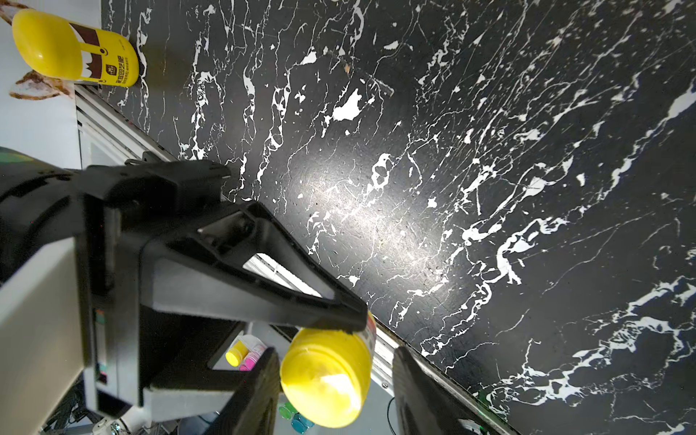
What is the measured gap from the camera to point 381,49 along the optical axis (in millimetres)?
264

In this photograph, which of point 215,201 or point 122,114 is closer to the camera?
point 215,201

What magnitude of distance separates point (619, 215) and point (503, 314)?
0.145 meters

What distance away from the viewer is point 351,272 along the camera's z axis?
14.35 inches

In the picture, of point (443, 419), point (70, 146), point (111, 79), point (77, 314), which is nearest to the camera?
point (443, 419)

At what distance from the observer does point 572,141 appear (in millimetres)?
227

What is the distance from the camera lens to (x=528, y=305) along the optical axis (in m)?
0.283

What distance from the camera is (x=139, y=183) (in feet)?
0.264

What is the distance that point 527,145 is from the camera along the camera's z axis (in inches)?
9.46

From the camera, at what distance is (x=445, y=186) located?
0.917 feet

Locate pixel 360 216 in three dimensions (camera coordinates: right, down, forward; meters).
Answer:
(0.030, -0.005, 0.331)

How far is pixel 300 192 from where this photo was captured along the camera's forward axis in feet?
1.172

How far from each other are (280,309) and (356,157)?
0.250 metres

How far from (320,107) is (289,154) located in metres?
0.076

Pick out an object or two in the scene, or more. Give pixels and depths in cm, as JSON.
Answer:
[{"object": "mid-surface", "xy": [452, 189], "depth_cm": 27.8}, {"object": "lid", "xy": [323, 377], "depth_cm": 8.7}, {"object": "paint jar", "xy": [370, 330], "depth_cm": 10.5}]

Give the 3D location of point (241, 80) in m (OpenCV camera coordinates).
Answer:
(-0.134, -0.183, 0.340)

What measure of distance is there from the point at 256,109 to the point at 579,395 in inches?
20.93

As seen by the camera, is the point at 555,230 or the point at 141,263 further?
the point at 555,230
